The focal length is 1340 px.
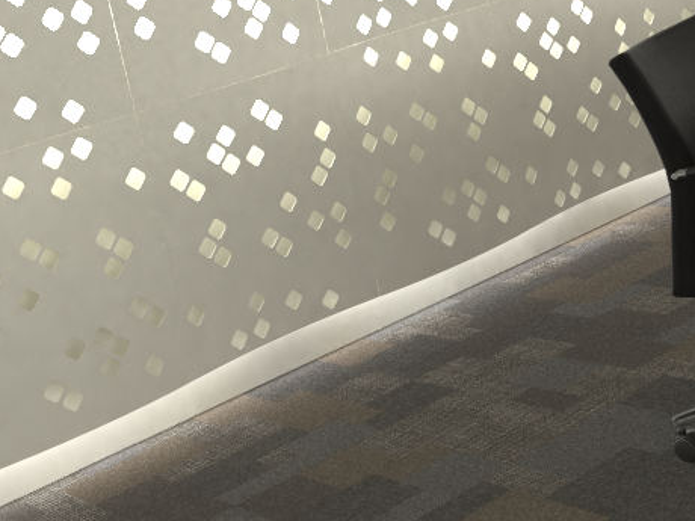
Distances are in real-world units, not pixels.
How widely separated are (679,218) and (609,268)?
1.35 m

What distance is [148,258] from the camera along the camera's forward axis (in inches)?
121

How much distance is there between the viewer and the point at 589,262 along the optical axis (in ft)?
12.6

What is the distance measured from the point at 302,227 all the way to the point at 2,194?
83 centimetres

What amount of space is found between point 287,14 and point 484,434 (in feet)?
3.72

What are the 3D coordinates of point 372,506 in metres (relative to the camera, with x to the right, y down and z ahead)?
(0.04, 0.46, 2.62)

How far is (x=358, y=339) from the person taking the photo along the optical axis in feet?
11.8

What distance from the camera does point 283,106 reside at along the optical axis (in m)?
3.29

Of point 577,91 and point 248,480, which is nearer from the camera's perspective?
point 248,480

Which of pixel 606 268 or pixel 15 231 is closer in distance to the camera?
pixel 15 231

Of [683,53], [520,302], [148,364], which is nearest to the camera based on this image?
[683,53]

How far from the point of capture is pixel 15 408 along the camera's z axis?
9.44ft

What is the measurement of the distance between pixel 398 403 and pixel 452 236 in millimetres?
816

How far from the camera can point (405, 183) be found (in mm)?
3581

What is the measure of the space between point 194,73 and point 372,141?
2.12 feet

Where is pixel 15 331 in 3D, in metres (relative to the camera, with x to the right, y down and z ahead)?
(-0.72, 0.16, 2.87)

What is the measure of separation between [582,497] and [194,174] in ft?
3.86

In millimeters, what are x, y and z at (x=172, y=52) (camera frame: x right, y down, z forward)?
(-403, -484, 3073)

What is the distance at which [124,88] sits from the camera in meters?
3.01

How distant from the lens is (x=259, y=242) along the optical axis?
130 inches

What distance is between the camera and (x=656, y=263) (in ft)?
12.2

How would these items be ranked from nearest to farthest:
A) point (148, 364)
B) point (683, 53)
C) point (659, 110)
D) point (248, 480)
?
point (659, 110), point (683, 53), point (248, 480), point (148, 364)

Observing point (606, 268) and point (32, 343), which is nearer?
point (32, 343)
